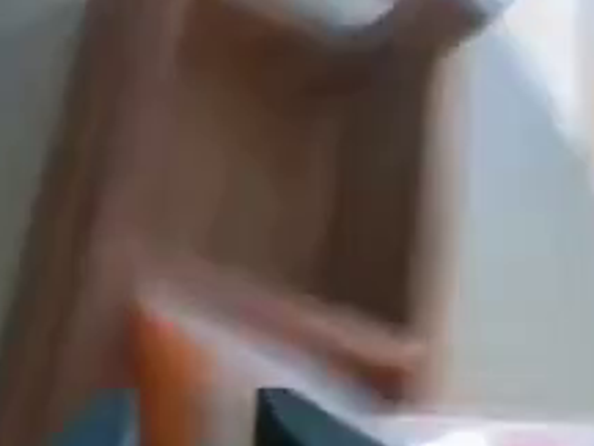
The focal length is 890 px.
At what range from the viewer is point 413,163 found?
0.206 m

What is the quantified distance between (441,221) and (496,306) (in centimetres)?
7.9

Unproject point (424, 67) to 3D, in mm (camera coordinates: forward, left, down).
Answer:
(214, -28, -35)

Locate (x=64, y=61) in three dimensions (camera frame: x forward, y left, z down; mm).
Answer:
(210, 56, -39)

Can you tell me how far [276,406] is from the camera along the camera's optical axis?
0.323 feet

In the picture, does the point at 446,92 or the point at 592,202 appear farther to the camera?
the point at 592,202

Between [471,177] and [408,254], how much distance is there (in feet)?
0.295

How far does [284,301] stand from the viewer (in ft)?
0.576

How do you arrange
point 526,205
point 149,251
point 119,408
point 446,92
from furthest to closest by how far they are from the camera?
point 526,205
point 446,92
point 149,251
point 119,408

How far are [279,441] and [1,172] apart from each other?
0.125 metres

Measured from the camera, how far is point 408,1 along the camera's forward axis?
207 mm

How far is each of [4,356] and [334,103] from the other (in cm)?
10.5

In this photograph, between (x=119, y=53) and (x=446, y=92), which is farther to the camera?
(x=446, y=92)

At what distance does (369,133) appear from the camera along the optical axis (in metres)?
0.222

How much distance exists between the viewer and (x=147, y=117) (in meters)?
0.166

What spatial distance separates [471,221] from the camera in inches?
10.80

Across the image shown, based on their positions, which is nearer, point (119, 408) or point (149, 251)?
point (119, 408)

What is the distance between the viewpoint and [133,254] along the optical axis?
0.157 m

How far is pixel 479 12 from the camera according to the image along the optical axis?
0.687 ft

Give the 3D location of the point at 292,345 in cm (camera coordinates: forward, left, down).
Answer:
(17.5, 0.1, 2.4)

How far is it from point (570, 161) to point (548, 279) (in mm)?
43

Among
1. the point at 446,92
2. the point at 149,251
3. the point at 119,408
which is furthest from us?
the point at 446,92

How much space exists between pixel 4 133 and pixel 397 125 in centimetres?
9.1
